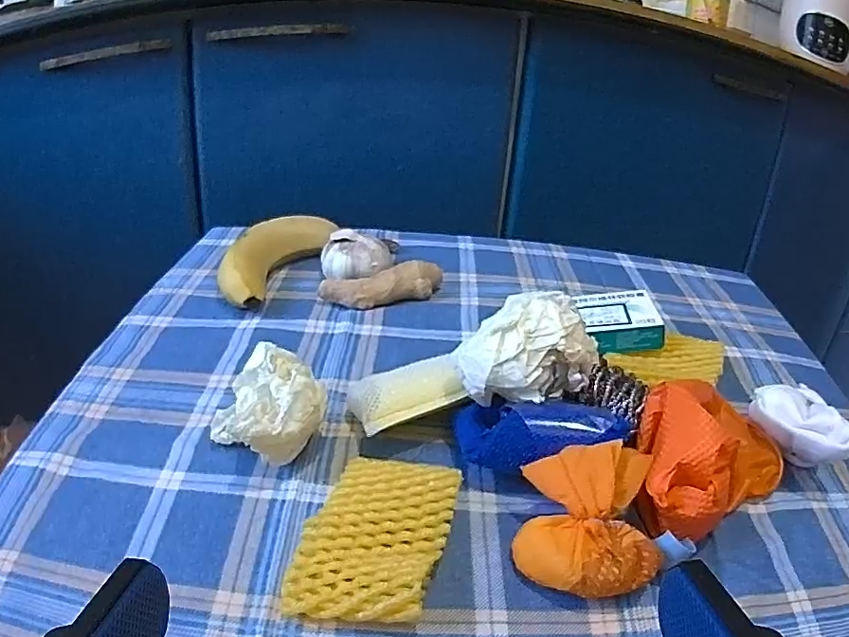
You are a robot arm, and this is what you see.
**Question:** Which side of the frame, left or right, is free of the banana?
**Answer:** right

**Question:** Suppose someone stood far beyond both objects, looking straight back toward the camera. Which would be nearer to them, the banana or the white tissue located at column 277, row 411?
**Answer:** the banana

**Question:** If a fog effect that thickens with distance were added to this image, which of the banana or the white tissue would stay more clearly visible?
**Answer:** the white tissue

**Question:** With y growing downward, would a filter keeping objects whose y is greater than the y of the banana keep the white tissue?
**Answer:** yes

